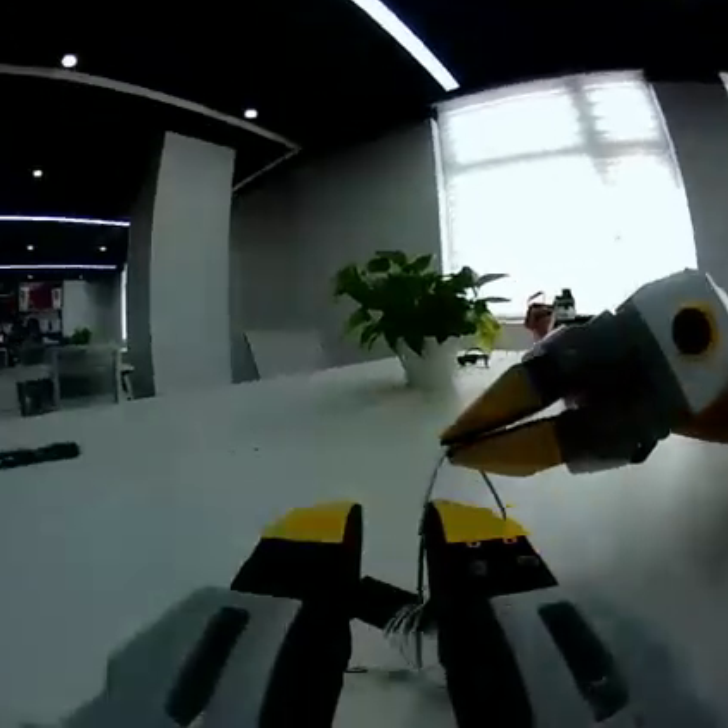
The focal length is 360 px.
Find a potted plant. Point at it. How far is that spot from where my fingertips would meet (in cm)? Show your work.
Where the fingertips would meet: pixel (377, 477), depth ≈ 12.4 cm
Potted plant: pixel (415, 307), depth ≈ 82.7 cm
Ahead = object depth − fingertip depth = 82.7 − 12.4 = 70.3 cm
Right of the fingertips ≈ 7.2 cm
Down from the fingertips ≈ -11.9 cm
Straight-line distance = √(ahead² + right² + down²) = √(70.3² + 7.2² + (-11.9)²) = 71.7 cm
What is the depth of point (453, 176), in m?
2.394
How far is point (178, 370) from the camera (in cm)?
238.8
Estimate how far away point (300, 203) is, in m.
3.096
